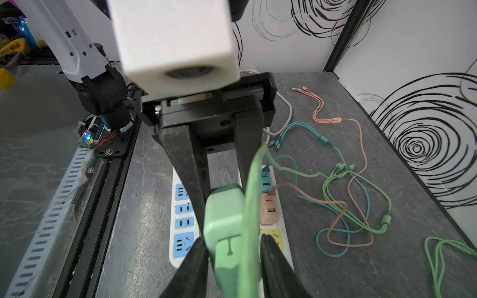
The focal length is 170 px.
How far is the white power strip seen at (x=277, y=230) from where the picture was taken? about 30.3 centimeters
